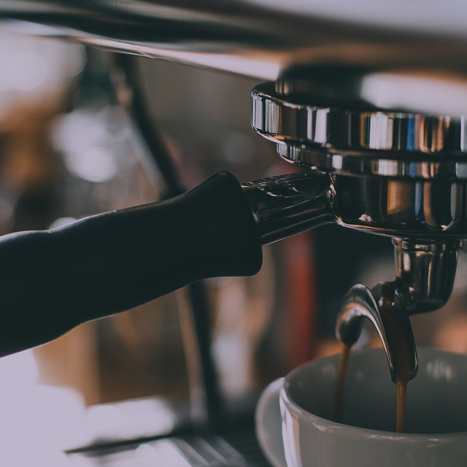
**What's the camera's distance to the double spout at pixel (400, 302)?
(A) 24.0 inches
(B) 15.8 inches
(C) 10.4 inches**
B

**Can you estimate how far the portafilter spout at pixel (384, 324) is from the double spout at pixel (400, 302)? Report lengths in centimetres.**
0.9 centimetres

